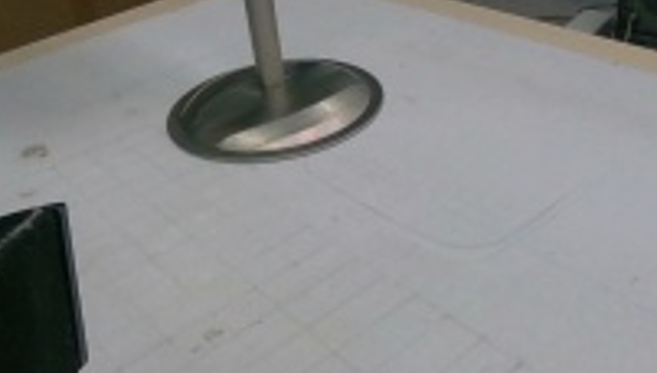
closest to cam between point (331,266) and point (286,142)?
Should be point (331,266).
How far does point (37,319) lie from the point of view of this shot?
Approximately 7.9 centimetres.
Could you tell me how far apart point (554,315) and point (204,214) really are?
Roughly 19.3 centimetres.
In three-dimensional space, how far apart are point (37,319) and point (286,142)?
Straight line: 36.3 centimetres.
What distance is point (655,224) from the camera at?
33.8 centimetres, roughly.
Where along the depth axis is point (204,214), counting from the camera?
The depth is 39.2 centimetres.
